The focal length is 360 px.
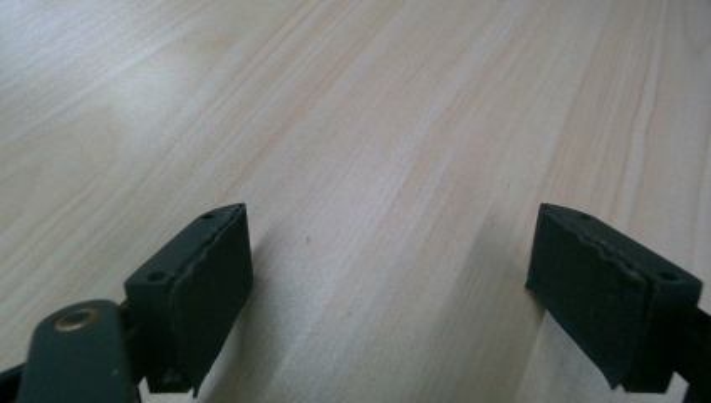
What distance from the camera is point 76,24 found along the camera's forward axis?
0.15 m

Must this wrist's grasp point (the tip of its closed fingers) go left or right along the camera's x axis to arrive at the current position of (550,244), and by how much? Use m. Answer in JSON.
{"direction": "right", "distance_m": 0.034}

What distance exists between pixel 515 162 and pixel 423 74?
50 mm

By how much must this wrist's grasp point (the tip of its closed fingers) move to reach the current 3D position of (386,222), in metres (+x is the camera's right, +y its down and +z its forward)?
(-0.001, 0.000, 0.000)

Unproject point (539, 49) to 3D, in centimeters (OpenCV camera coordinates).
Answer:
(7.8, -6.3, 15.1)

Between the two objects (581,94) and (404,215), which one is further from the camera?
(581,94)

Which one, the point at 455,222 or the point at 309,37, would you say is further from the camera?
the point at 309,37

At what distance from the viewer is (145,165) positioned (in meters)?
0.12

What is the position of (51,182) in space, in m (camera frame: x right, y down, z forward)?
(-0.099, -0.006, 0.118)

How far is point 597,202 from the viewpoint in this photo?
0.382ft

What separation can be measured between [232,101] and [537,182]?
0.11 metres

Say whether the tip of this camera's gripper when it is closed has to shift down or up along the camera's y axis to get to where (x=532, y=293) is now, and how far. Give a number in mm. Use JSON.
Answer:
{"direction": "down", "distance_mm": 19}

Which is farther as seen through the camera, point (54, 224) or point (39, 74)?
point (39, 74)

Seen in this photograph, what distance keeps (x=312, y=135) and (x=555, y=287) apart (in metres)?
0.09

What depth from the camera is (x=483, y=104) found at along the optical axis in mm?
136

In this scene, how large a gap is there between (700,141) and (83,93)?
0.23m

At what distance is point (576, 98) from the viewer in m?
0.14

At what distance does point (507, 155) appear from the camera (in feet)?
0.41

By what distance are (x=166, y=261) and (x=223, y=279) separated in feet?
0.05

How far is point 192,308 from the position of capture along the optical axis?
0.06 m

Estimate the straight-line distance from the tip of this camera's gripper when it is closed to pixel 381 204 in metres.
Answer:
0.007

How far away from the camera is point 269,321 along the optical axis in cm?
9.8

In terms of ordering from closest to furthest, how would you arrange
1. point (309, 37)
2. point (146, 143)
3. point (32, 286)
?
1. point (32, 286)
2. point (146, 143)
3. point (309, 37)

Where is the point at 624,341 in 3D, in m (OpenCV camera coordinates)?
(0.046, 0.024, 0.061)

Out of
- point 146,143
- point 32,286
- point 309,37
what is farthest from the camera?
point 309,37

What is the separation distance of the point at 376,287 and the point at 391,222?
21 mm

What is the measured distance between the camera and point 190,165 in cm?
12.2
